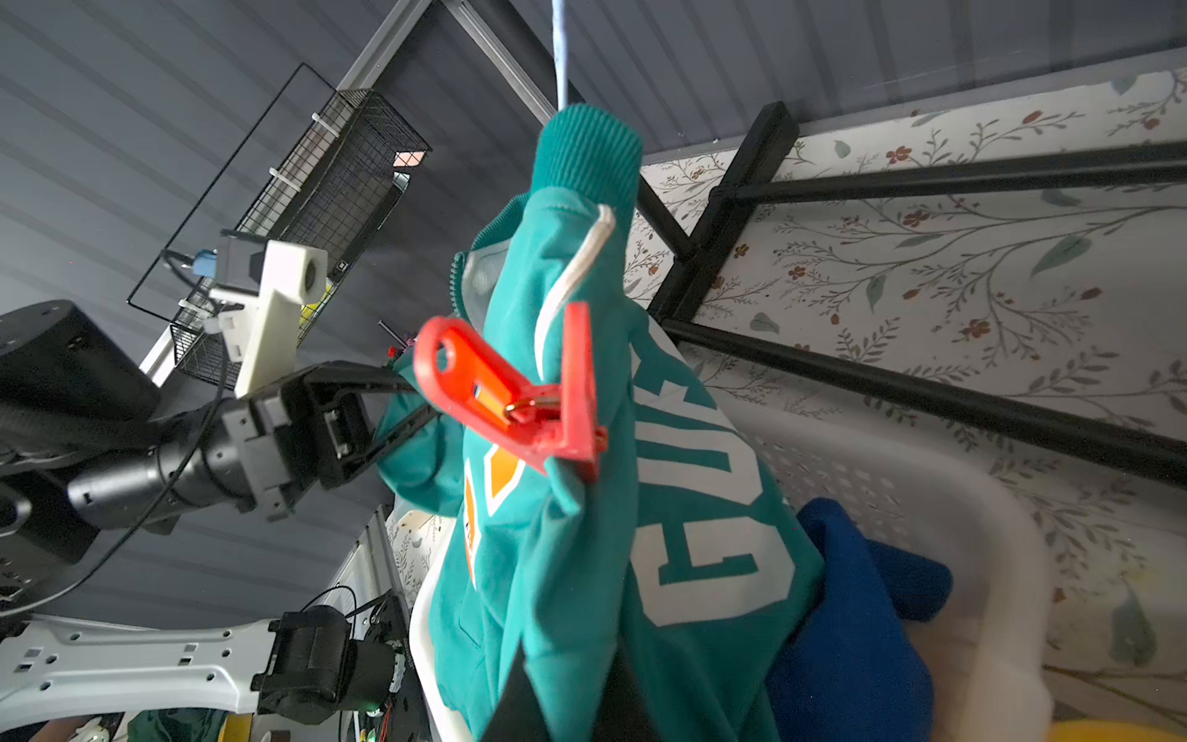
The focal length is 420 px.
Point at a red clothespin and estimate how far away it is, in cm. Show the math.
Pixel: (541, 421)
Endpoints: (440, 407), (595, 390)
Size in pixels = √((595 − 440)² + (407 − 390)²) = 156 px
Actual size ≈ 2.8 cm
Distance = focal length × actual size / size in pixels = 420 × 2.8 / 156 = 7.5 cm
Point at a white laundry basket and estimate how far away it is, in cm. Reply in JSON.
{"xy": [921, 503], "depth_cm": 18.2}
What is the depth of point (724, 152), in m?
0.543
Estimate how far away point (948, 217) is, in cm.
31.6
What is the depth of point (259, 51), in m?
0.532
